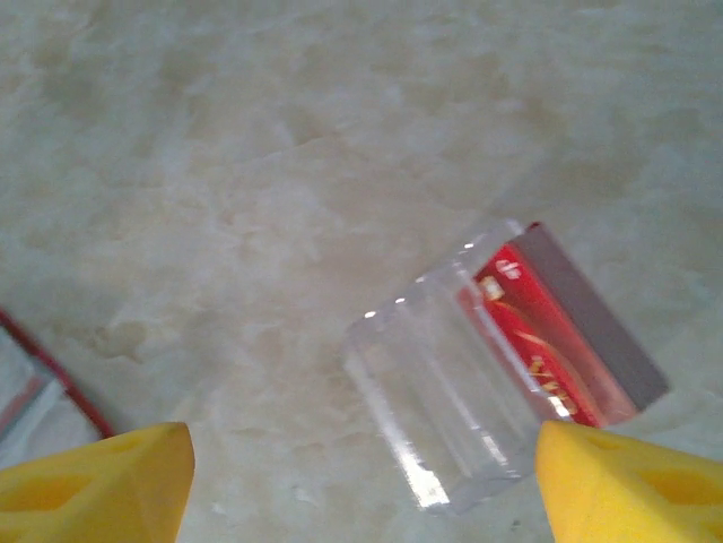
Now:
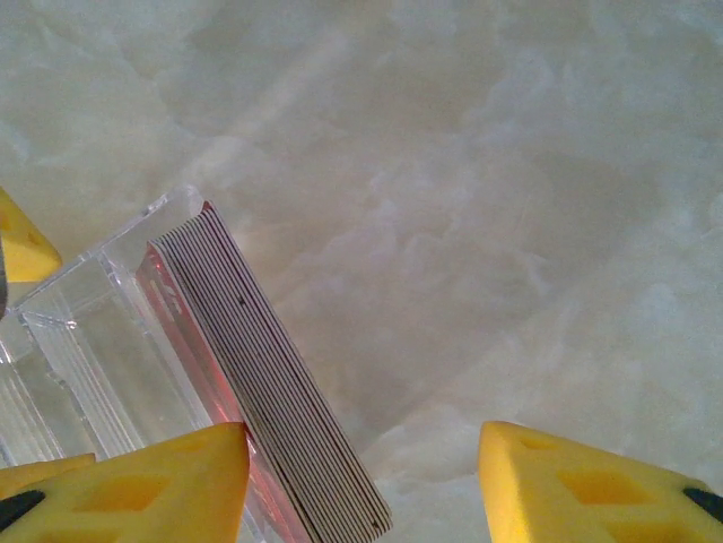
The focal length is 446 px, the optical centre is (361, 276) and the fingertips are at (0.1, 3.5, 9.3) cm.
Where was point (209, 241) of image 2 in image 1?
[542, 241]
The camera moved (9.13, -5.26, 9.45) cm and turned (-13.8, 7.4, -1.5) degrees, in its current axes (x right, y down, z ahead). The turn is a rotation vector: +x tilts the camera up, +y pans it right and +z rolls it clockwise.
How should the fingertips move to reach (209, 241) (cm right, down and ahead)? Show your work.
In image 1: (542, 241)
Lens distortion: small
With the camera's turn undone = (542, 241) rotated by (13.8, -7.4, 1.5) degrees = (487, 137)
Parallax in x = 487 - 209 = 278 px
Pixels from centre = 487 - 361 = 126 px
Depth = (focal length * move right - pixels from centre * move ahead) / parallax = (446 * 9.13 - 126 * 9.45) / 278 = (4071.98 - 1190.7) / 278 = 2881.28 / 278 = 10.4 cm
Right of the camera = (x - centre x) * depth / focal length = (209 - 361) * 10.4 / 446 = -3.5 cm
Down from the camera = (y - centre y) * depth / focal length = (241 - 276) * 10.4 / 446 = -0.8 cm
From the fingertips = (right, down, depth) - fingertips = (-3.5, -0.8, 10.4) - (0.1, 3.5, 9.3) = (-3.6, -4.3, 1.1) cm
Between the fingers? no
